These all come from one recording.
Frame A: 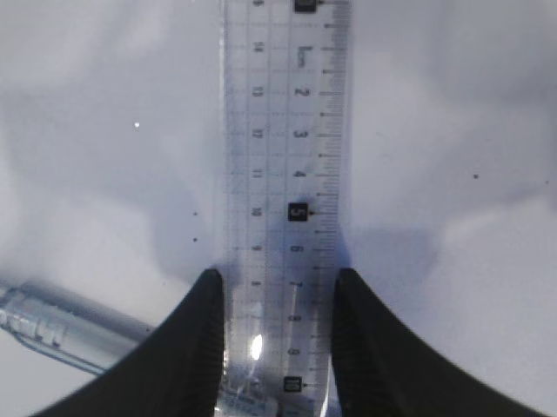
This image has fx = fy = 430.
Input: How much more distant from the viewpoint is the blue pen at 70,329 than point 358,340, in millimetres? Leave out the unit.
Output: 30
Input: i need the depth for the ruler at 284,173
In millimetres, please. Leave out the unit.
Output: 102
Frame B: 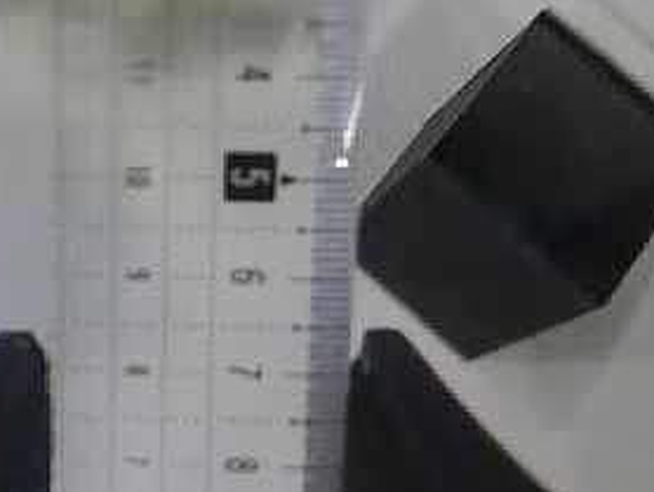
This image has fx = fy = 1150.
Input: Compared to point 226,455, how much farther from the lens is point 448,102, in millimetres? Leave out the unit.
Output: 358
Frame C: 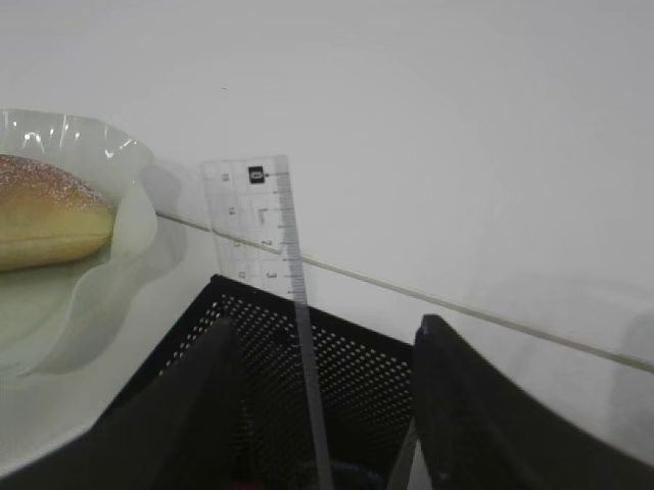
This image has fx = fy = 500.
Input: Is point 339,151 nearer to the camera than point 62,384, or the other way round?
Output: point 62,384
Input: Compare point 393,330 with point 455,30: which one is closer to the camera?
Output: point 393,330
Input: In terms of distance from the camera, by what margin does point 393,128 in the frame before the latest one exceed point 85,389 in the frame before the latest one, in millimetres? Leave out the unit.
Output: 376
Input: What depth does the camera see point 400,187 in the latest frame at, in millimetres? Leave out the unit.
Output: 353
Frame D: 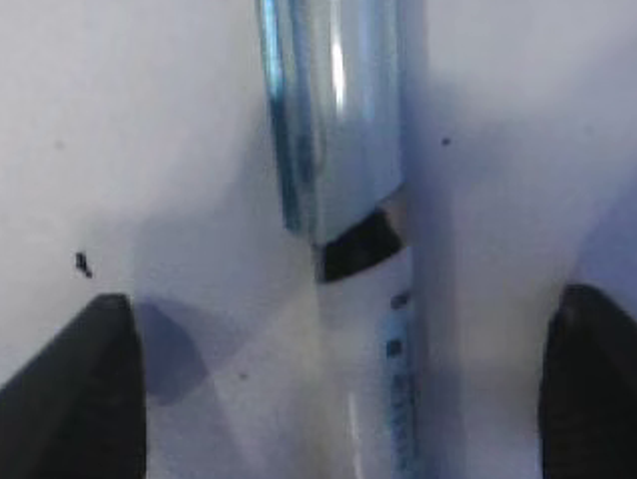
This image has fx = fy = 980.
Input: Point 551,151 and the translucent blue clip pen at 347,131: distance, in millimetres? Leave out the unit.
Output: 25
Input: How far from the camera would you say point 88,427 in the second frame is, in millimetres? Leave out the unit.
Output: 114
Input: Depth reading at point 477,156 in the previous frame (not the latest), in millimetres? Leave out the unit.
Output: 373
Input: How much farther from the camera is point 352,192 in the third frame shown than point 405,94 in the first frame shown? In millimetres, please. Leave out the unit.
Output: 252
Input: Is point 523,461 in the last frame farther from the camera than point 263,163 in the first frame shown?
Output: Yes.
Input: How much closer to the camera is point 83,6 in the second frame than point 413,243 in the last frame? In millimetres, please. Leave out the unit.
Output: 22
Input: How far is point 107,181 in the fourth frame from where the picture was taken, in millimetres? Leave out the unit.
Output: 122
